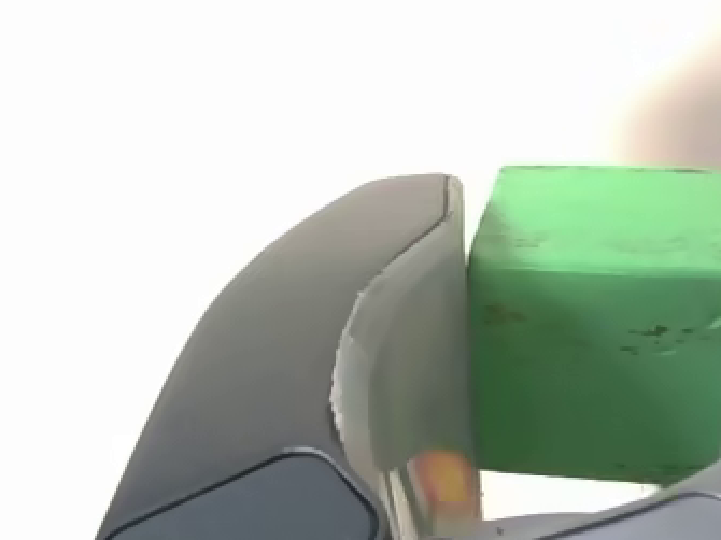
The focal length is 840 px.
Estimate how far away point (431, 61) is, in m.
0.266
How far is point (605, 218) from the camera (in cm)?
12.4
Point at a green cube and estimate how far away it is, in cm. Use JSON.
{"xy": [601, 321], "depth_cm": 11.4}
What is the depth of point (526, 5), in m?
0.255
